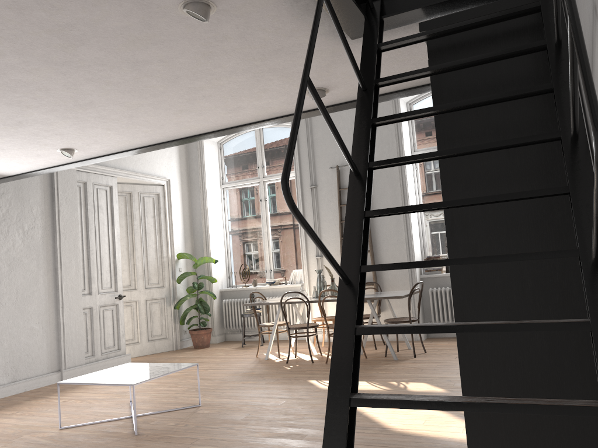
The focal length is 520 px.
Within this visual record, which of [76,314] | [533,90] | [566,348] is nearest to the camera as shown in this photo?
[533,90]

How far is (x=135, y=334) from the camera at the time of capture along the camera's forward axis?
327 inches

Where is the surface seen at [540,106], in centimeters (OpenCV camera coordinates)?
(110, -56, 236)

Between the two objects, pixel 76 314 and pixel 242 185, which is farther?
pixel 242 185

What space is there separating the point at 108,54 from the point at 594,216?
8.39 feet

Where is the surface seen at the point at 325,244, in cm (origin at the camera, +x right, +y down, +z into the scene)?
(43, 26, 838)

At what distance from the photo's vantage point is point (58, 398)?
14.4 ft

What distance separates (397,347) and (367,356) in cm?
46

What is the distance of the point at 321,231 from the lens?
8.41m

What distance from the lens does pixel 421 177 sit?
326 inches

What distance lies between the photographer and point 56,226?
681 centimetres

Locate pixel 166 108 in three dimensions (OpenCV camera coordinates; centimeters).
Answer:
(-99, -90, 387)

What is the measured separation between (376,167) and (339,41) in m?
1.08

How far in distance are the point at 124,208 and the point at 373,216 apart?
7065 millimetres

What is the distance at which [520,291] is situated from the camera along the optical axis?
237 cm

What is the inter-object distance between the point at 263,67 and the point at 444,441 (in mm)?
2666

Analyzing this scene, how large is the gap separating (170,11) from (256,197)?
23.3 feet

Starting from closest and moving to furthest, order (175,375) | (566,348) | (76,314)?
(566,348), (175,375), (76,314)

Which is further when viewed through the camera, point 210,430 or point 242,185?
point 242,185

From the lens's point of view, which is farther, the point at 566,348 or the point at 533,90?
the point at 566,348

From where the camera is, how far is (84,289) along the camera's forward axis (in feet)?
23.6

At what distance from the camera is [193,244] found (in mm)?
9471

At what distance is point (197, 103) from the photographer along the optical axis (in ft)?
12.5
